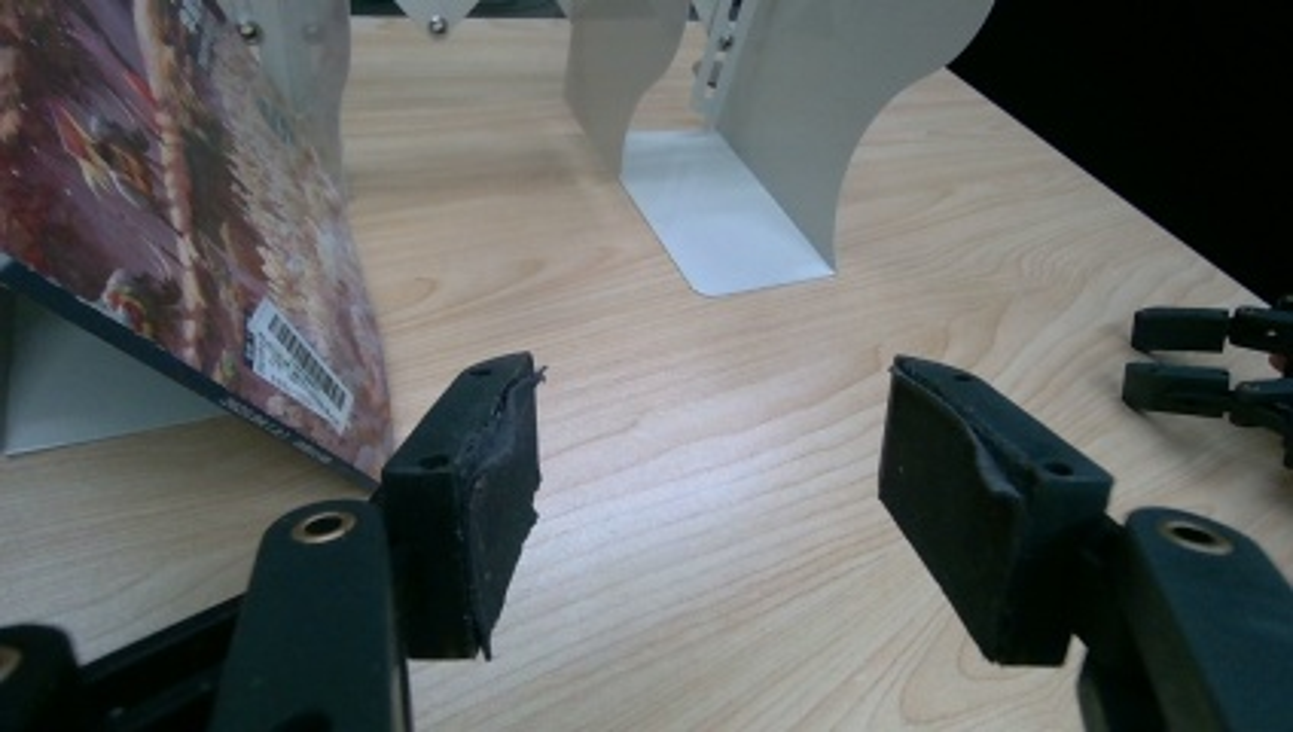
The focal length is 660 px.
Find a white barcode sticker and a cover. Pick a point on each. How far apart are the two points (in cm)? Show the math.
White barcode sticker: pixel (288, 364), depth ≈ 17.8 cm
Cover: pixel (178, 242), depth ≈ 15.7 cm
Offset across the image ≈ 3.3 cm
Depth offset = 17.8 − 15.7 = 2.1 cm
Straight-line distance = √(offset across the image² + depth offset²) = √(3.3² + 2.1²) = 3.9 cm
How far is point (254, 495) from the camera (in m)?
0.203
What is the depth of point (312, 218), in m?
0.249
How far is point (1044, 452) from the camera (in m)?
0.072
